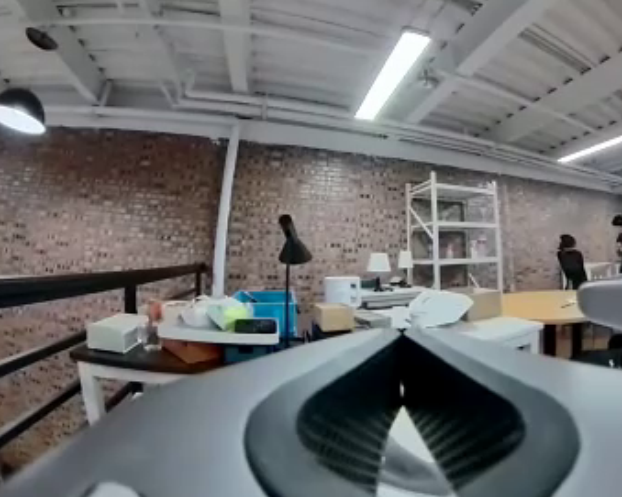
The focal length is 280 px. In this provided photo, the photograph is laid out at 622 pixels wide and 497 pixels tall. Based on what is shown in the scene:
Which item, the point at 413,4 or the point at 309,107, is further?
the point at 309,107

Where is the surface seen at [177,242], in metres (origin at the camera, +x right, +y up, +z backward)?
(-1.395, 0.026, -2.935)

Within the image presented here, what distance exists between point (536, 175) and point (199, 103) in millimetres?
4985

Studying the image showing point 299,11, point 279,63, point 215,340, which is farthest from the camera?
point 279,63

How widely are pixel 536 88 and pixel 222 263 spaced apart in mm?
3879

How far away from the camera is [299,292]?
3.038 meters

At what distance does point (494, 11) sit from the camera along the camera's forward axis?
3.864ft

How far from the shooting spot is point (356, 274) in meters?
3.124

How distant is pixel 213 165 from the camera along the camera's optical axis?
9.861 feet

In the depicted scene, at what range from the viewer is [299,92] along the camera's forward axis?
2903 mm

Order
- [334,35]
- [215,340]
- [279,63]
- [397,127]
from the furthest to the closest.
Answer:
[397,127], [279,63], [334,35], [215,340]

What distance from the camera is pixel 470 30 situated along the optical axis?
145.1cm

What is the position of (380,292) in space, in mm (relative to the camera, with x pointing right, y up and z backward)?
(604, -405, -2445)

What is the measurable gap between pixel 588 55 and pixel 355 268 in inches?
132.32

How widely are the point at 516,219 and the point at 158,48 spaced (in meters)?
4.919

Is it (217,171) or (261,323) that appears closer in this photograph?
(261,323)

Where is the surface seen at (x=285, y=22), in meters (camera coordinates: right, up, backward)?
(-0.320, 1.806, -1.863)

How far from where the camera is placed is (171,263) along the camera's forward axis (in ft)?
9.599

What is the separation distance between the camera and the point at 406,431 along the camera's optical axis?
0.474m

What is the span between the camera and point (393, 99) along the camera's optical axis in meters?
2.799

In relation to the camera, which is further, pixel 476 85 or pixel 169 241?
pixel 169 241

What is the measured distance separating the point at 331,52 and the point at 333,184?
4.710 ft

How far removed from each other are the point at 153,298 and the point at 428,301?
105.46 inches
